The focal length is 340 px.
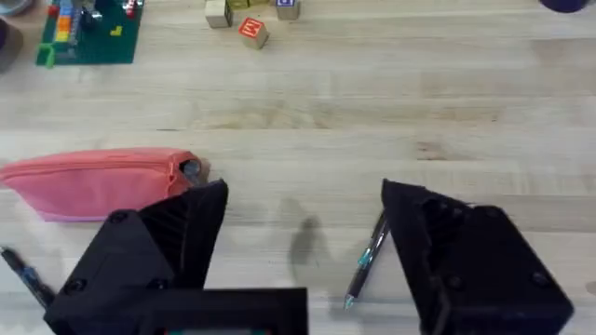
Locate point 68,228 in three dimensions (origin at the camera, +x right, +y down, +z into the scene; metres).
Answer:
(-0.321, 0.091, 0.468)

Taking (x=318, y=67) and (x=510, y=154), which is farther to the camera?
(x=318, y=67)

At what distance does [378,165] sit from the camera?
0.458 m

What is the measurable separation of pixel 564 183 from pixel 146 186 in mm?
519

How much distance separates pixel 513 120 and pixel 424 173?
144mm

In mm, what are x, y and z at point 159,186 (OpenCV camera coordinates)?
(-169, 28, 404)

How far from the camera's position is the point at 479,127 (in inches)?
18.17

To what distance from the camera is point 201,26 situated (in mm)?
543

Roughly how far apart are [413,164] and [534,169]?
15.2cm

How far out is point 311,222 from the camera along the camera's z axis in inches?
17.49

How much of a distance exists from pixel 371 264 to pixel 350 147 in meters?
0.156

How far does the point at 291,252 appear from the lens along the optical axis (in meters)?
0.436

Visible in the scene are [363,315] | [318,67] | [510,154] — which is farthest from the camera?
[318,67]

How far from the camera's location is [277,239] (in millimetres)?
442

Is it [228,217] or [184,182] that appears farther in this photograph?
[228,217]

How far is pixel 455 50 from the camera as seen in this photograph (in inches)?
19.54

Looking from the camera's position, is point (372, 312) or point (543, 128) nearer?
point (372, 312)

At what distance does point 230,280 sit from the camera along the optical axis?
1.419 feet

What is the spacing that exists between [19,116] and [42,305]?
11.34 inches

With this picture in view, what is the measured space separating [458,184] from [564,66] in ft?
0.769

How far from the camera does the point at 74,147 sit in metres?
0.501

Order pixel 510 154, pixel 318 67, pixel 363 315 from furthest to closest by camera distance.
pixel 318 67, pixel 510 154, pixel 363 315

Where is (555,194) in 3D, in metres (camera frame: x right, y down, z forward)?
(0.319, 0.040, 0.429)
